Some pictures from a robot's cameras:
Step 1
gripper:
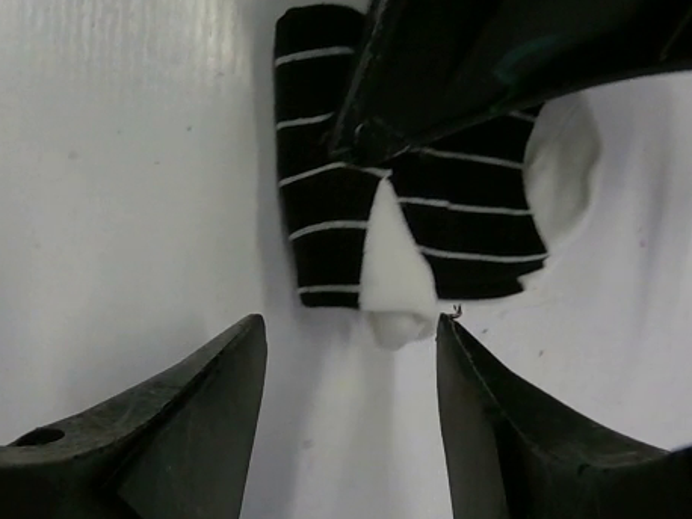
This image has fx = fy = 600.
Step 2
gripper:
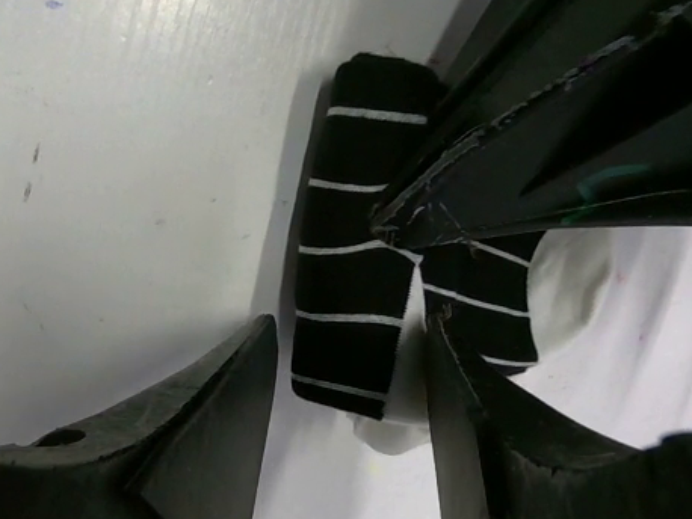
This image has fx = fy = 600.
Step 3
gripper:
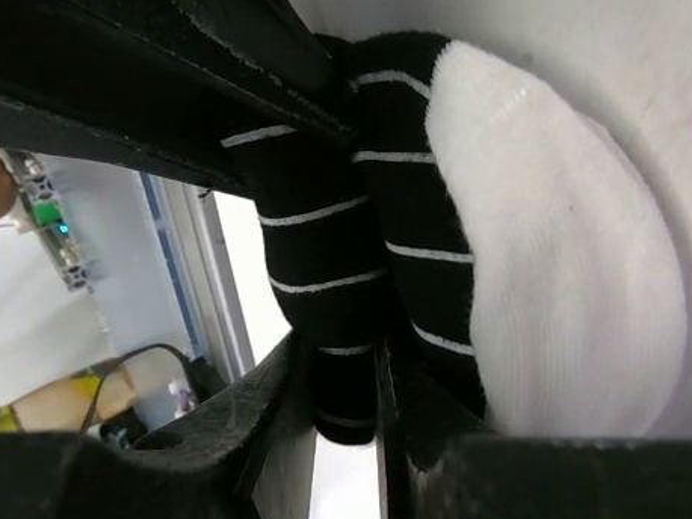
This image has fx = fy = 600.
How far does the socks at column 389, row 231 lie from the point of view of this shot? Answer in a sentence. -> The socks at column 389, row 231 are at a depth of 4.5 inches.
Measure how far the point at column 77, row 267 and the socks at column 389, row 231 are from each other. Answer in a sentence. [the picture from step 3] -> The distance of the point at column 77, row 267 from the socks at column 389, row 231 is about 27.8 inches.
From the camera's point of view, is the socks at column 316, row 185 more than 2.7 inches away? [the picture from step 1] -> Yes
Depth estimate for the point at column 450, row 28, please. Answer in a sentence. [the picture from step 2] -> The camera sees the point at column 450, row 28 at a depth of 6.5 inches.
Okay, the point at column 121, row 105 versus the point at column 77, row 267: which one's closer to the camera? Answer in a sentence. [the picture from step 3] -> Of the point at column 121, row 105 and the point at column 77, row 267, the shallower in depth is the point at column 121, row 105.
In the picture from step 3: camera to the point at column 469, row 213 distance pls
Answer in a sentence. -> Along the camera's viewing axis, the point at column 469, row 213 is 3.4 inches out.
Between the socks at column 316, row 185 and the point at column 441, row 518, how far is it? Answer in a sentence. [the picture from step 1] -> The distance of the point at column 441, row 518 from the socks at column 316, row 185 is about 5.8 inches.
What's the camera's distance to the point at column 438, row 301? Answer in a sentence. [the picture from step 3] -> The distance between the lens and the point at column 438, row 301 is 4.2 inches.
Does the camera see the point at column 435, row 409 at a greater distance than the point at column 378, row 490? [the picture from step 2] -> No
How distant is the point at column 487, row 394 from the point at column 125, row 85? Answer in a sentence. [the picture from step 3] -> In the real scene, the point at column 125, row 85 and the point at column 487, row 394 are separated by 3.0 inches, point to point.
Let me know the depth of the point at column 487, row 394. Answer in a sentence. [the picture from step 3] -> The camera sees the point at column 487, row 394 at a depth of 3.7 inches.
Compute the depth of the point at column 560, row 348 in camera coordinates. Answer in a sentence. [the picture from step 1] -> Relative to the camera, the point at column 560, row 348 sits at a depth of 9.6 inches.
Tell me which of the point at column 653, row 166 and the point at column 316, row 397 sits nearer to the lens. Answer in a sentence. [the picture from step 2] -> Of the point at column 653, row 166 and the point at column 316, row 397, the lower depth value goes to the point at column 653, row 166.
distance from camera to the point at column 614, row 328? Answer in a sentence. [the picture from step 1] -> The point at column 614, row 328 has a depth from the camera of 10.0 inches.
